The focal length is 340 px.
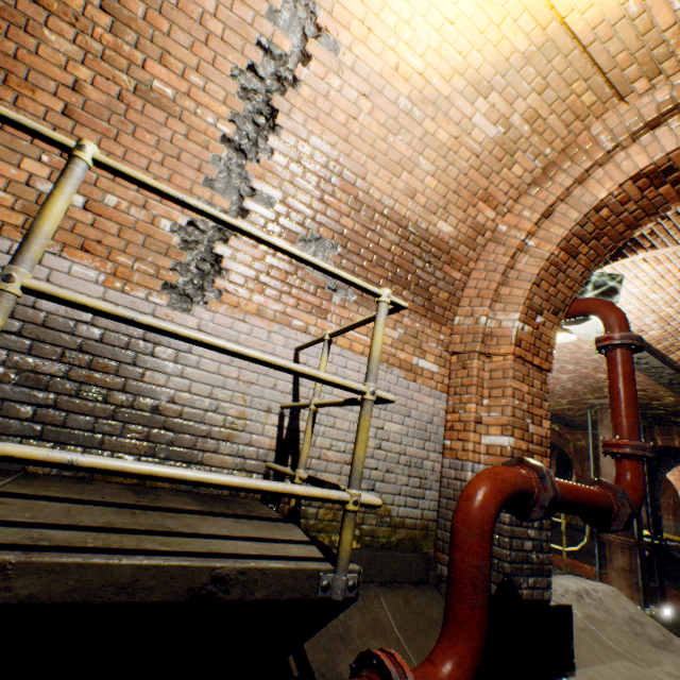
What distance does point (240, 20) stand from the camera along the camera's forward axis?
2.49m

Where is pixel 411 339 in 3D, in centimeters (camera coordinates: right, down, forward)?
(77, -1, 364)

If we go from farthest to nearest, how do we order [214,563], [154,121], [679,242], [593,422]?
1. [593,422]
2. [679,242]
3. [154,121]
4. [214,563]

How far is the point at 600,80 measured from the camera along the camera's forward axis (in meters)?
2.94

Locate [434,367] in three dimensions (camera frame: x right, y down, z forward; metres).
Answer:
(1.04, 0.30, 3.75)

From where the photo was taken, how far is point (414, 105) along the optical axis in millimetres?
3018

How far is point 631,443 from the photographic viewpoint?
2.89m

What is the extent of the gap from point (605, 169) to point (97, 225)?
169 inches

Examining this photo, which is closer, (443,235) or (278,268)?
(278,268)

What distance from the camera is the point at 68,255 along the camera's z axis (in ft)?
7.36

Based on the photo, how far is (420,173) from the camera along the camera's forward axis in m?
3.35

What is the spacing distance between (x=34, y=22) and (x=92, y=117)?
1.86 feet

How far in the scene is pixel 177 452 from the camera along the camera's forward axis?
7.77 feet

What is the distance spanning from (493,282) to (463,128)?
5.03 ft

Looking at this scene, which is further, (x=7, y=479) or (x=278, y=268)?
(x=278, y=268)

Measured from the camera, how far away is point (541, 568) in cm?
303

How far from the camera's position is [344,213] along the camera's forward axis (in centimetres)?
324

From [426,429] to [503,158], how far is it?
9.41ft

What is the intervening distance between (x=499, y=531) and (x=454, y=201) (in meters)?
3.19

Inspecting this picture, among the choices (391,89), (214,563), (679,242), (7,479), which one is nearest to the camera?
(214,563)

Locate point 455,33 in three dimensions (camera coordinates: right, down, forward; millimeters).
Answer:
(917, -2437, 2703)

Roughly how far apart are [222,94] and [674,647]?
6881 millimetres

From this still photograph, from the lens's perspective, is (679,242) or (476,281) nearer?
(476,281)
